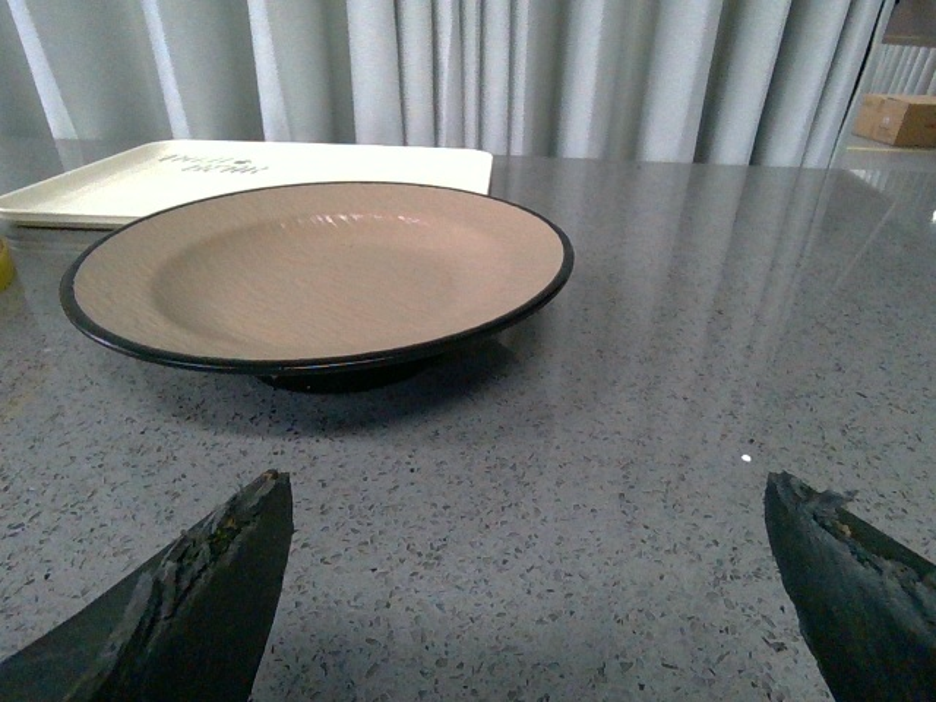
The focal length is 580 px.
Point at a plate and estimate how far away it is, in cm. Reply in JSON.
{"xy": [313, 278], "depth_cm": 31.7}
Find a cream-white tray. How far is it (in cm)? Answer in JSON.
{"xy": [154, 176], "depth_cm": 57.8}
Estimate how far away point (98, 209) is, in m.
0.477
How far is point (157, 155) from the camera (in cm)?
65.0
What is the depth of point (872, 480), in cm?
21.3
